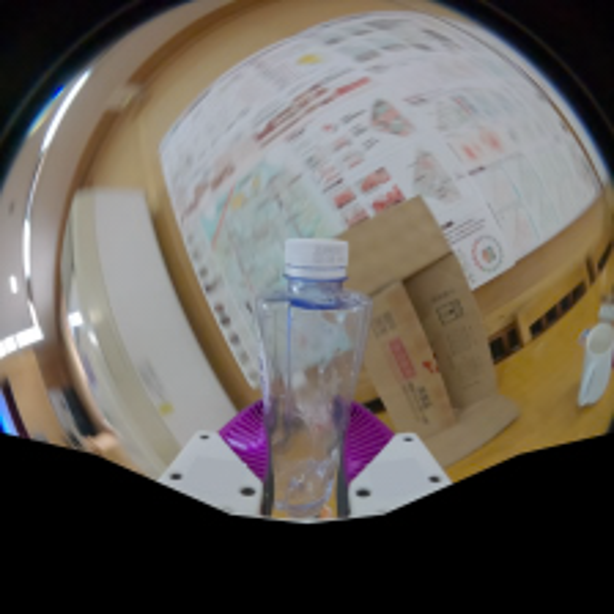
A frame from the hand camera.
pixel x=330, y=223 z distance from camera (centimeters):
57.0
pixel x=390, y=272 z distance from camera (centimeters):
35.4
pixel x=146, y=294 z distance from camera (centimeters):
64.9
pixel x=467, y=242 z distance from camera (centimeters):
44.2
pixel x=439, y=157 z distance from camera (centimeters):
42.5
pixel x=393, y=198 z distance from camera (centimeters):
49.7
